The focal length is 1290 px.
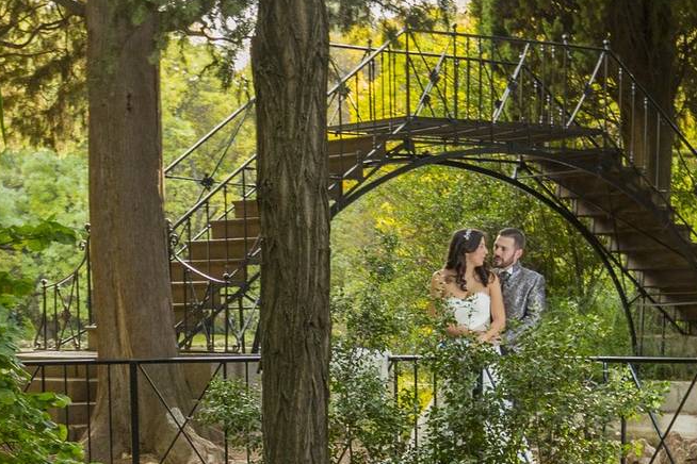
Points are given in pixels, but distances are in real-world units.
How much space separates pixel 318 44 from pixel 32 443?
232 centimetres

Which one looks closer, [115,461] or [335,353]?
[335,353]

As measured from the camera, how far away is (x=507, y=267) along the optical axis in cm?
1010

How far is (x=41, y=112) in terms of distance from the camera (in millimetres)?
13849

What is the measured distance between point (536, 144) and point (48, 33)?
211 inches

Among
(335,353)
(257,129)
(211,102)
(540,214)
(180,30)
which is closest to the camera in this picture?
(257,129)

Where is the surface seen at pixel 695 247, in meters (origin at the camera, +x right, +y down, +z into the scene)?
(3.90, 0.17, 14.68)

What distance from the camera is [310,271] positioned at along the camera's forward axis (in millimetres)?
6250

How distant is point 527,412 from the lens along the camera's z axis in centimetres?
787

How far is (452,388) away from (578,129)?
608cm

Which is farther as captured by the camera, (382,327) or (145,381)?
(145,381)

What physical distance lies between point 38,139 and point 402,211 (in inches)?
288

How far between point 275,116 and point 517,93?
32.9ft

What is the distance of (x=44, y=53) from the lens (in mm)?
13438

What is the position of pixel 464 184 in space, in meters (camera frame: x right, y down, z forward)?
(1.62, -0.66, 18.11)

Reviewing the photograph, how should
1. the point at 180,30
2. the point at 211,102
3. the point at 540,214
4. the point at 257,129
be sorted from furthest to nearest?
the point at 211,102 → the point at 540,214 → the point at 180,30 → the point at 257,129

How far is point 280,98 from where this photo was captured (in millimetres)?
6241

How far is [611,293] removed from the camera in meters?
18.9

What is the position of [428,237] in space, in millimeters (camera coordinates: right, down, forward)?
(1158, 85, 18626)

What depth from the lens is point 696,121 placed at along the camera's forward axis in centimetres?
1678

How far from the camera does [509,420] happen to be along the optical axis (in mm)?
7915

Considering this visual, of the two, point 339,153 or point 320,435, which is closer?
point 320,435

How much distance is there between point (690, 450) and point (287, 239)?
628cm
